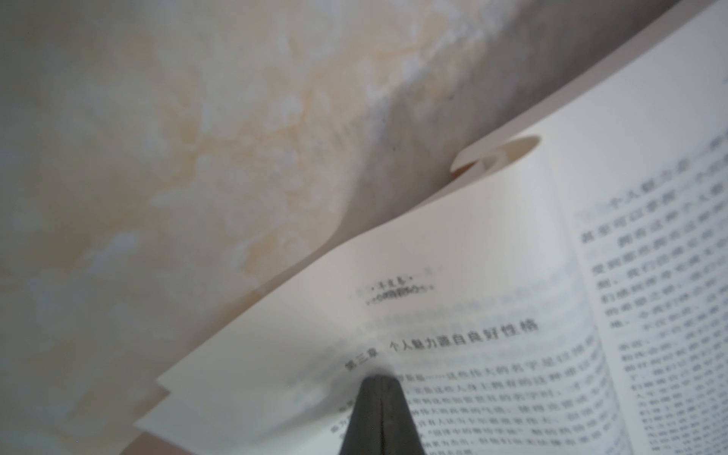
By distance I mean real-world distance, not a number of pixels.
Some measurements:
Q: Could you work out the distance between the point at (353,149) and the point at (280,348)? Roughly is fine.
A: 0.06 m.
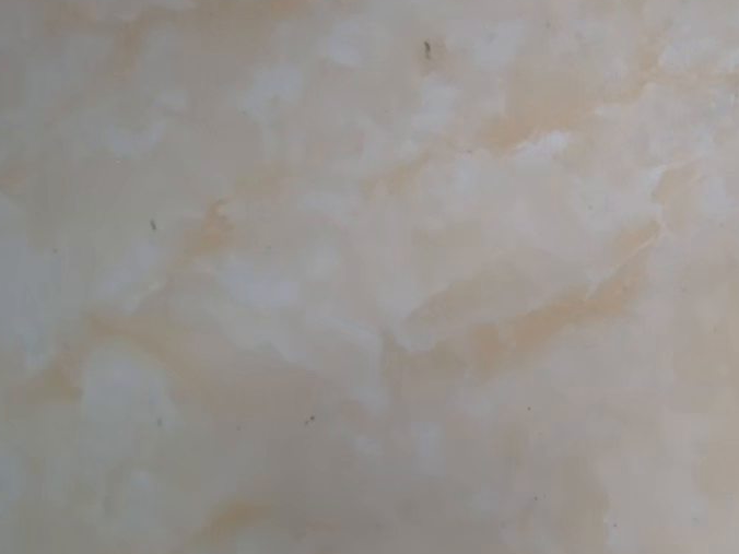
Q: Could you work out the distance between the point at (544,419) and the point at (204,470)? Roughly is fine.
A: 0.09 m.
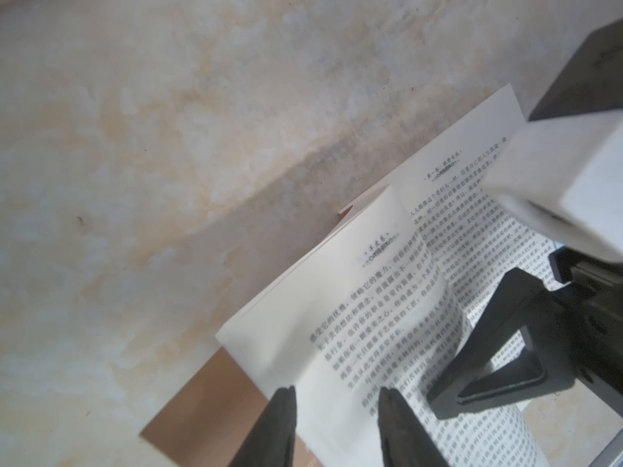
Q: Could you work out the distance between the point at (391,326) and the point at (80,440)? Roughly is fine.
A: 0.18 m.
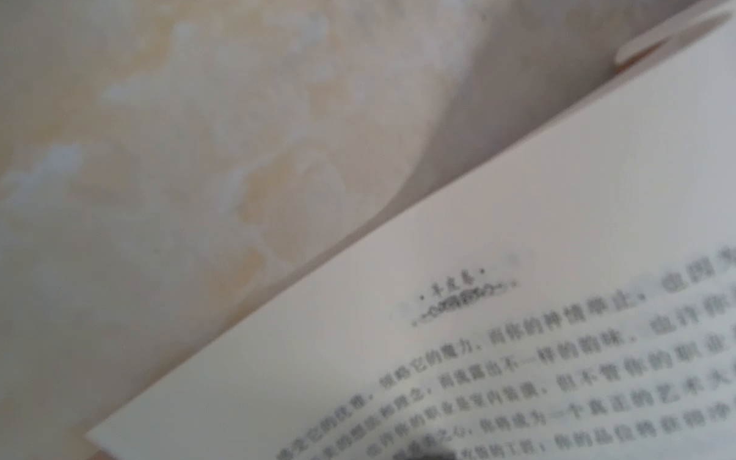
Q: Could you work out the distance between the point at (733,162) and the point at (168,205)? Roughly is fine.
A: 0.09 m.
